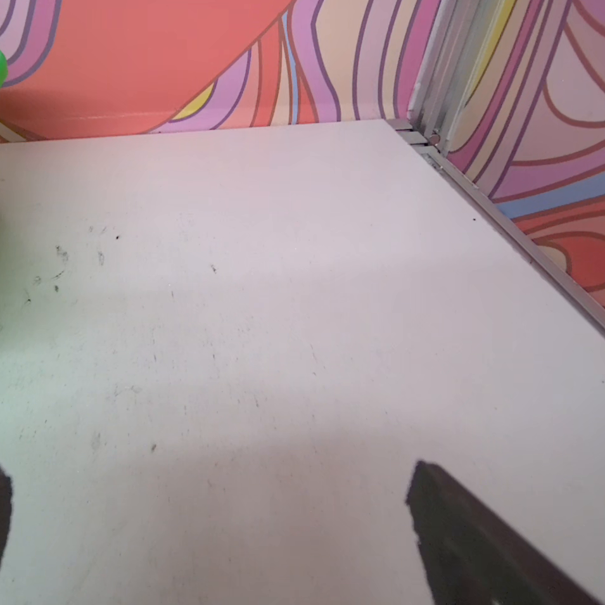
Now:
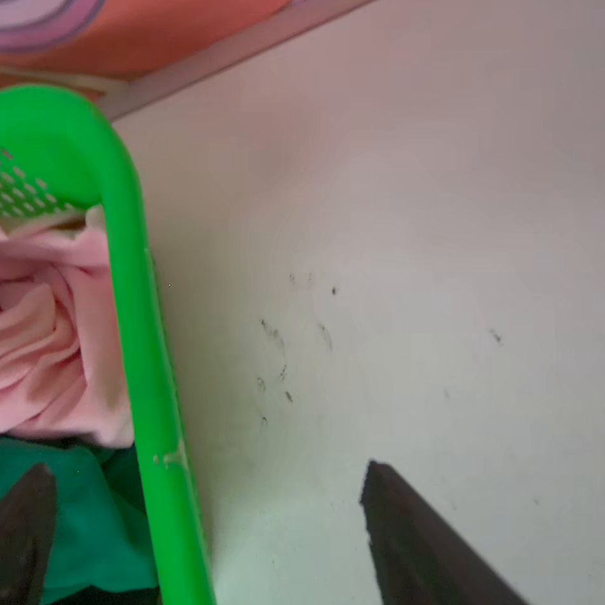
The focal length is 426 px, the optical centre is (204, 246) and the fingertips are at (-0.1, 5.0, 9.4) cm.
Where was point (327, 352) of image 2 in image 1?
[97, 267]
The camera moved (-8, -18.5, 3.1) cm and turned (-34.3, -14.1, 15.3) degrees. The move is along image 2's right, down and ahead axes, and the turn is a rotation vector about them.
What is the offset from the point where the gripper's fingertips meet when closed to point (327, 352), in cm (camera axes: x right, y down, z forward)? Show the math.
In image 1: (97, 267)
Lens distortion: small
Without the rotation = (97, 267) rotated by (34.3, 14.1, -15.3) degrees = (171, 10)
Disparity in y = 10 − 352 = -342 px
Pixels from centre = 10 − 246 = -236 px
Depth = (focal length × move down − pixels from centre × move ahead) / disparity = (426 × (-18.5) − (-236) × 3.1) / (-342) = (-7881 − (-731.6)) / (-342) = -7149.4 / (-342) = 20.9 cm
Right of the camera ≈ 6.0 cm
Down from the camera ≈ 4.9 cm
Offset = (right, down, depth) − fingertips = (6.0, 4.9, 20.9) − (-0.1, 5.0, 9.4) = (6.1, -0.1, 11.5) cm
Between the fingers? no
